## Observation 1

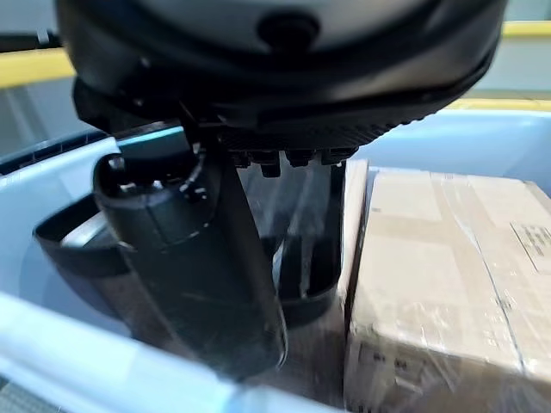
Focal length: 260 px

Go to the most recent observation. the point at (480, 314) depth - 18.8 centimeters.
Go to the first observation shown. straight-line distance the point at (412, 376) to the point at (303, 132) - 19.5 centimeters.
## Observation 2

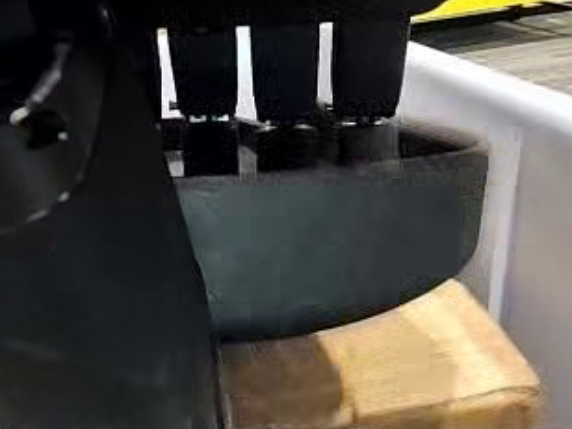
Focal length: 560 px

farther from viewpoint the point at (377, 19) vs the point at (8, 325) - The point at (377, 19).
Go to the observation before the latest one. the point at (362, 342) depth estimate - 18.3 centimeters.
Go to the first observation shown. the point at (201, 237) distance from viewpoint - 6.8 centimeters.
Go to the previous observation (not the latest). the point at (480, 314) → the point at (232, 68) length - 23.2 centimeters.
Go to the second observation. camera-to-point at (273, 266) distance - 8.7 centimeters.
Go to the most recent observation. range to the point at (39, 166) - 5.6 centimeters.
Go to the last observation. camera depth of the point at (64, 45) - 5.8 centimeters.
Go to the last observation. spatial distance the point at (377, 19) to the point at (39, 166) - 5.4 centimeters.
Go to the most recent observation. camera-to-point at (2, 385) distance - 6.7 centimeters.
